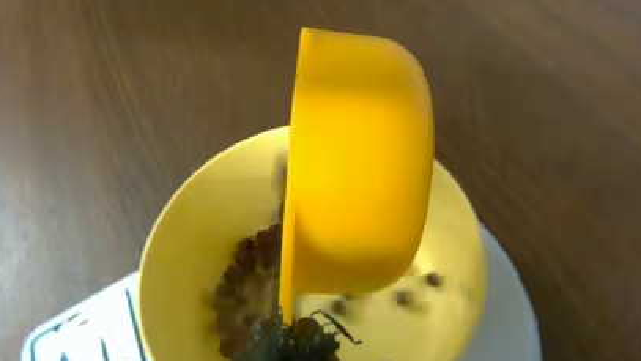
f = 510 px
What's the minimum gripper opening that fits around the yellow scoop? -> 2.8 cm
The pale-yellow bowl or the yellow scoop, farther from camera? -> the pale-yellow bowl
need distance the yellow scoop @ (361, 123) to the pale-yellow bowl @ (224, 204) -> 12.9 cm
